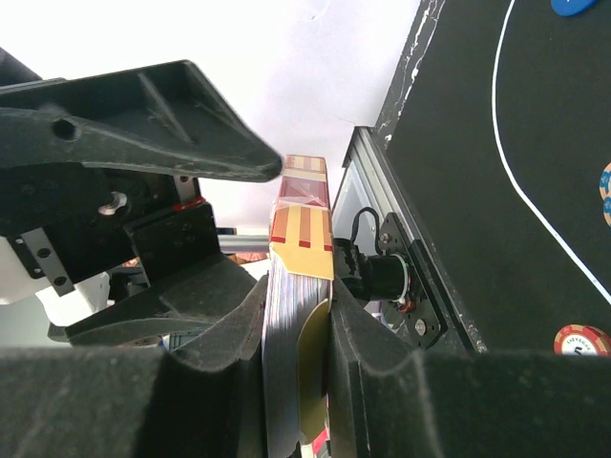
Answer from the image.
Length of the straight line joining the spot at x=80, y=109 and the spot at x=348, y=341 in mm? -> 145 mm.
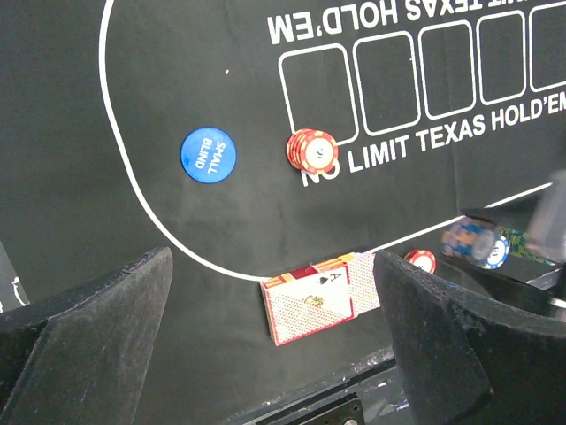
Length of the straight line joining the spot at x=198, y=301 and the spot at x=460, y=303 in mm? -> 285 mm.
